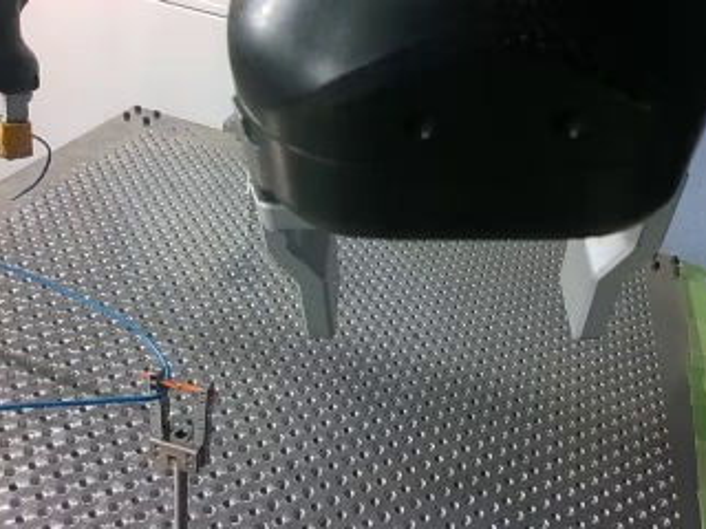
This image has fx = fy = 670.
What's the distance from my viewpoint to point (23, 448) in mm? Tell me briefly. Point (23, 448) sits 510 millimeters from the camera.
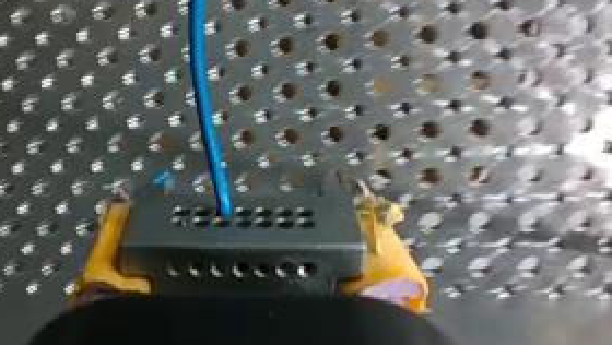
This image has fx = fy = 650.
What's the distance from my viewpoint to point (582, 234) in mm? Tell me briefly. Point (582, 234) sits 287 millimeters from the camera.
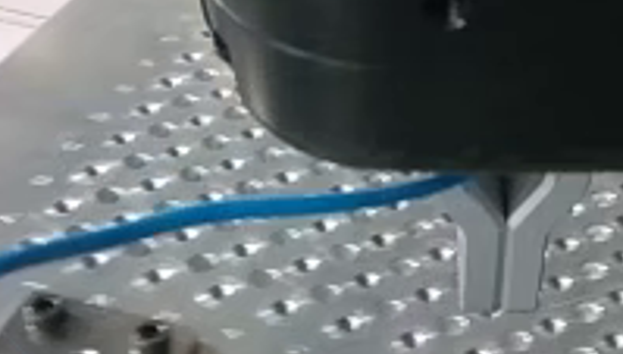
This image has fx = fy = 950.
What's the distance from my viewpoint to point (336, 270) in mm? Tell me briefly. Point (336, 270) sits 300 millimeters from the camera.
